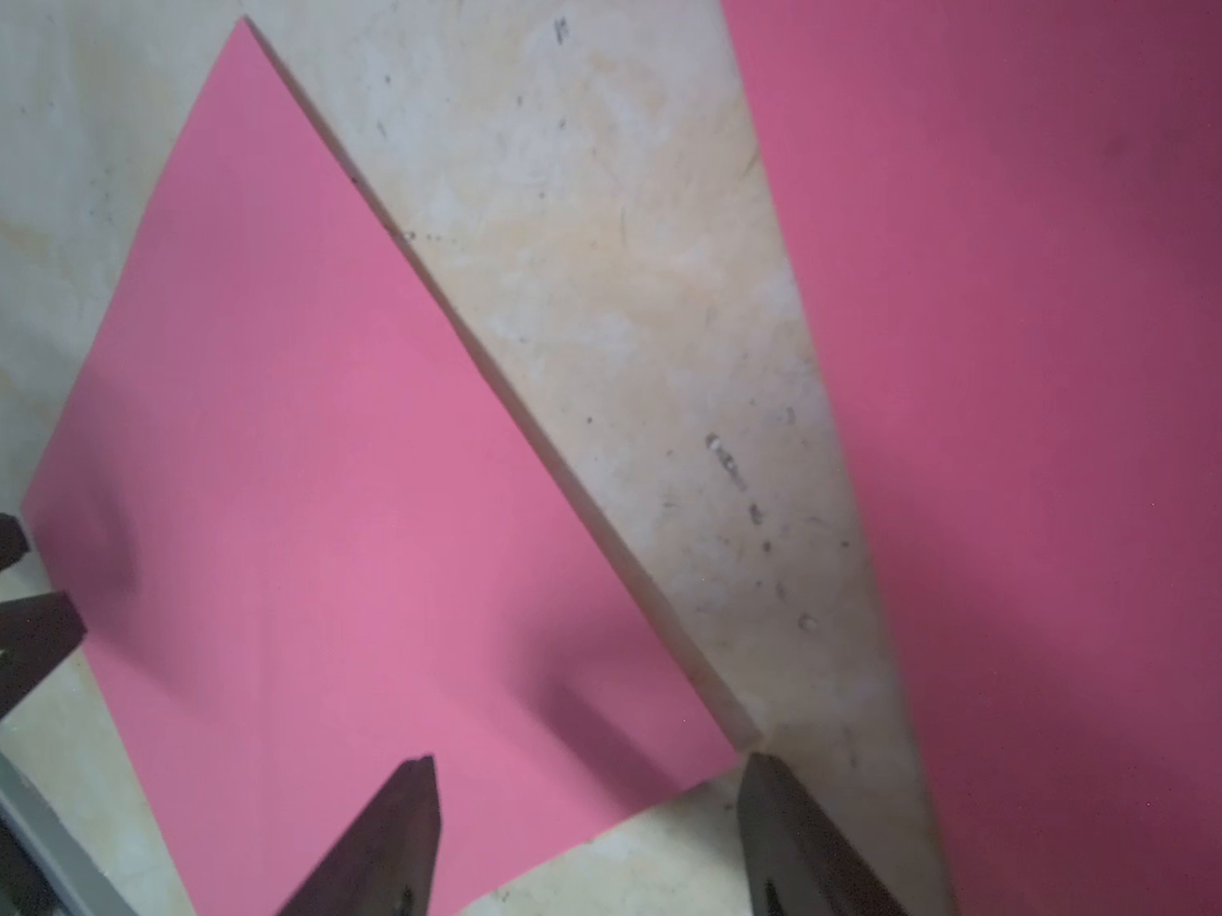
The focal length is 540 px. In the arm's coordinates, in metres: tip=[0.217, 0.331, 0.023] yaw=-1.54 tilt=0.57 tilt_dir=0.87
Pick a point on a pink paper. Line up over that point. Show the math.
Pink paper: pixel (327, 561)
Spot straight below the gripper: (618, 738)
Gap right in the picture ≈ -0.076 m
Gap up in the picture ≈ 0.023 m
Picture right, in the arm's axes = (cos(yaw), sin(yaw)) = (cos(-1.54), sin(-1.54)) = (0.031, -1.000)
Picture up, in the arm's axes = (-sin(yaw), cos(yaw)) = (1.000, 0.031)
Move = gap right * picture right + gap up * picture up = -0.076 * (0.031, -1.000) + 0.023 * (1.000, 0.031) = (0.021, 0.077) m
Goal = tip + move = (0.217, 0.331) + (0.021, 0.077) = (0.238, 0.408) m
Distance to move = sqrt(0.021^2 + 0.077^2) = 0.080 m
Already lined up (within 0.02 m)? 0.080 >= 0.02, so no
